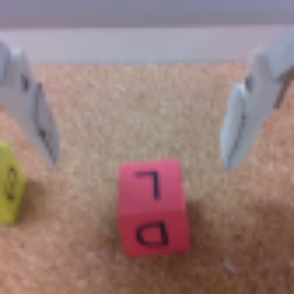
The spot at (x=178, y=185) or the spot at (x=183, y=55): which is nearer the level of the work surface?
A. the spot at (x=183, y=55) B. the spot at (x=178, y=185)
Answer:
A
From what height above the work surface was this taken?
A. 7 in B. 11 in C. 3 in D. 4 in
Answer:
A
